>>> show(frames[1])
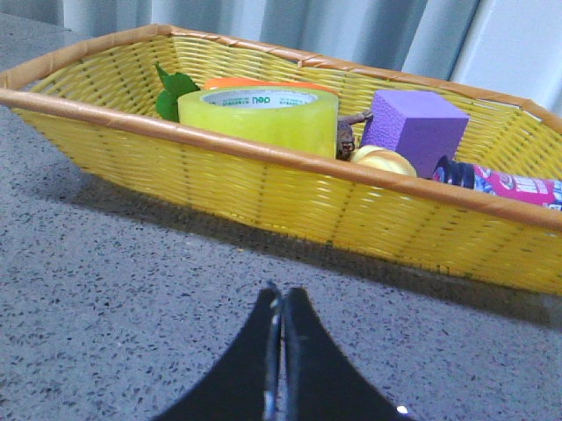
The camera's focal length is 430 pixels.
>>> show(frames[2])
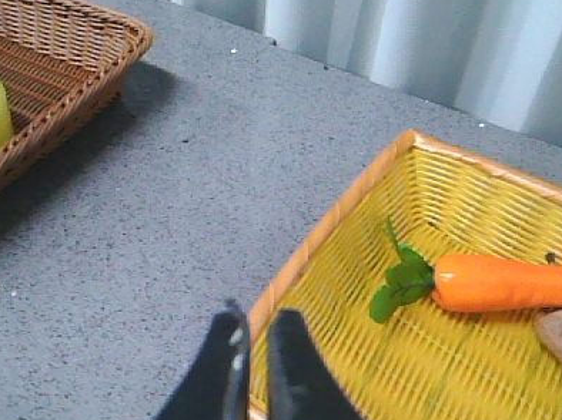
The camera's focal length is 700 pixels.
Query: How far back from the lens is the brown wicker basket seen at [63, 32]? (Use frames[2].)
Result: It's roughly 66.8 cm from the lens.
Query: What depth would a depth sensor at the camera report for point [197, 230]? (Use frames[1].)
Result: 25.9 cm from the camera.
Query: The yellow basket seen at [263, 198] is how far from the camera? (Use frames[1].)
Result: I'd estimate 23.9 cm.
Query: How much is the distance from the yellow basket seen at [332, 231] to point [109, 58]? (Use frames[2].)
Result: I get 31.1 cm.
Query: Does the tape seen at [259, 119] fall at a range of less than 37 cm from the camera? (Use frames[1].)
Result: Yep.
